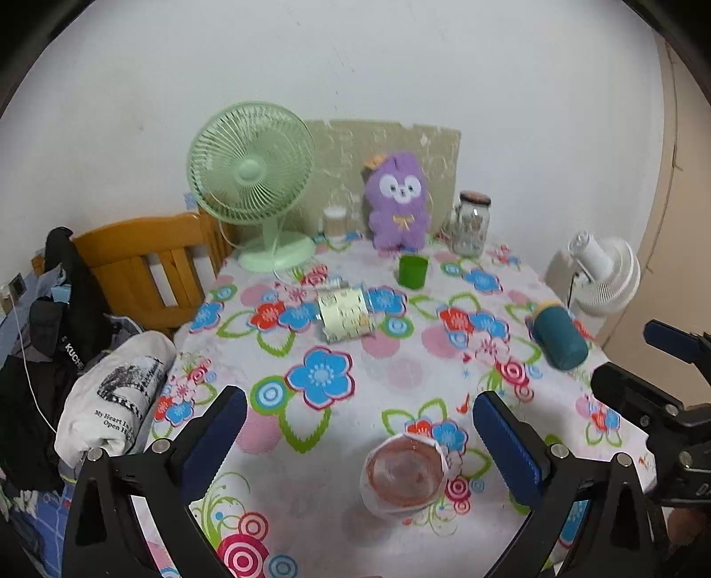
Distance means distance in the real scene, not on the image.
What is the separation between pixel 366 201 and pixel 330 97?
273mm

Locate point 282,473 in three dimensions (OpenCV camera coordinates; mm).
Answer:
(-74, 160, 229)

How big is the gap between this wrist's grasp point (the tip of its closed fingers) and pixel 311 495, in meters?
0.167

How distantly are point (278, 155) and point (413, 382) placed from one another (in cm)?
38.3

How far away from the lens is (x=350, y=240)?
636 millimetres

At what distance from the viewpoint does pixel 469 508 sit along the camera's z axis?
196mm

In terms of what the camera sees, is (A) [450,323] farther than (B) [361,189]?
No

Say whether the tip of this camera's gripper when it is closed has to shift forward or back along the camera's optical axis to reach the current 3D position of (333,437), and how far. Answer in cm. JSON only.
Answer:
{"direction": "forward", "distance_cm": 13.4}

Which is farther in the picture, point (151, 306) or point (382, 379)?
point (151, 306)

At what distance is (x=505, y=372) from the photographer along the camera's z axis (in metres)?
0.329

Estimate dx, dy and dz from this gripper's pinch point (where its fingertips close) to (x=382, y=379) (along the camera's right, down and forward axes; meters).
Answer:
(0.030, 0.048, 0.196)

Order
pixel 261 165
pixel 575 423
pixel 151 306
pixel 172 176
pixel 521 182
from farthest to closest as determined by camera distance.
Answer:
1. pixel 151 306
2. pixel 521 182
3. pixel 172 176
4. pixel 261 165
5. pixel 575 423

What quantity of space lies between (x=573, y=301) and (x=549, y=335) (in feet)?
1.823

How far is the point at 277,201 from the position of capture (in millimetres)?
420

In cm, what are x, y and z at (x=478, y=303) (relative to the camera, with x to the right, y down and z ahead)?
(21.1, -1.3, 44.8)

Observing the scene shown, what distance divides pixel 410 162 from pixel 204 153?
1.415ft

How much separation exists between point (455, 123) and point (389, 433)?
0.661 m

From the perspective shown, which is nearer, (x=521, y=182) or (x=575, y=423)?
(x=575, y=423)

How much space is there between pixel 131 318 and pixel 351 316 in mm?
834

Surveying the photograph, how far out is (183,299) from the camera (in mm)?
688

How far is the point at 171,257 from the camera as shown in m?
0.602

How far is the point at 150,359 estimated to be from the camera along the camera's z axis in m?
0.463

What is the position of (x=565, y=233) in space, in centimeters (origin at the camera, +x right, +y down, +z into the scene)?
(71.9, -27.0, 72.3)

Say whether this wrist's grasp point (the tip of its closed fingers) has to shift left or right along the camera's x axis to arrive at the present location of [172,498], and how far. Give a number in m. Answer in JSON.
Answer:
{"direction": "left", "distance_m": 0.045}

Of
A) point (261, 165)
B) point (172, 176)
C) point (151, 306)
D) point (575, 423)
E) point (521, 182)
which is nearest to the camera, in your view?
point (575, 423)

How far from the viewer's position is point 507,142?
54.1cm

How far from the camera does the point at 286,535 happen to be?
0.177 meters
